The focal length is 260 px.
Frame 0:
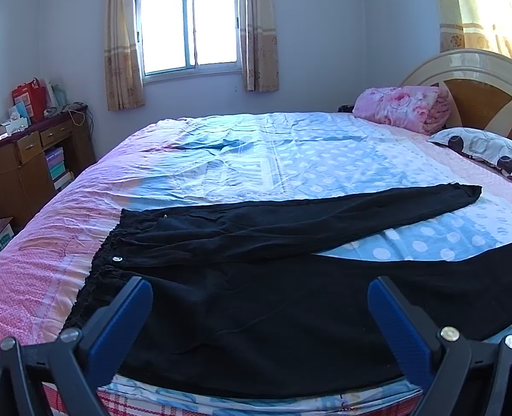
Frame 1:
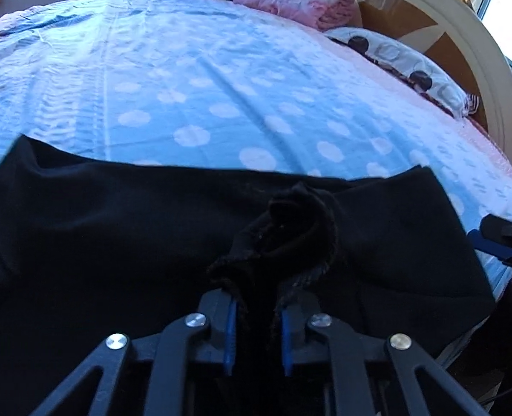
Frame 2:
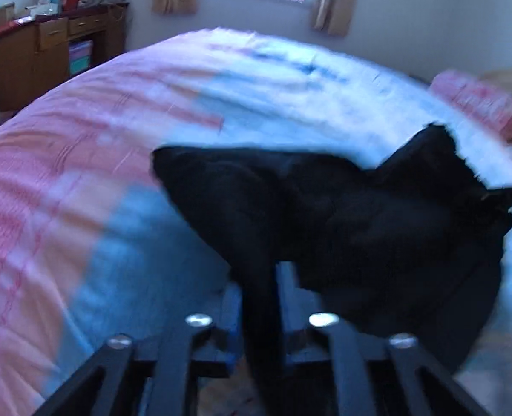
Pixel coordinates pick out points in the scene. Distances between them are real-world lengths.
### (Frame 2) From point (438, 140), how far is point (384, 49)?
The real-world distance between point (438, 140) and point (384, 49) is approximately 86 inches.

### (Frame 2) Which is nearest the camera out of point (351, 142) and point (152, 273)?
Of point (351, 142) and point (152, 273), the lower depth value goes to point (152, 273).

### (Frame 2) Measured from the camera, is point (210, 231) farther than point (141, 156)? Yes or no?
No

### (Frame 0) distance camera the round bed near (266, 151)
The estimated depth of the round bed near (266, 151) from the camera is 34 inches.

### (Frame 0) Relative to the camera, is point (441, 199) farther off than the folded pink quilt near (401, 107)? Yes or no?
No

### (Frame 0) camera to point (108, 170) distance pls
The range from the camera to point (108, 170) is 27 inches.

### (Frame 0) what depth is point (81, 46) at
The camera's distance to point (81, 46) comes out to 69 inches.

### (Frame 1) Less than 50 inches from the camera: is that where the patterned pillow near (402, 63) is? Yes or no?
Yes

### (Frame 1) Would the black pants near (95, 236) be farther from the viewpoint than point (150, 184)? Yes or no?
No

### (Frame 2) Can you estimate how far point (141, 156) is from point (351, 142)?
A string stretched from point (351, 142) to point (141, 156) would measure 11 inches.

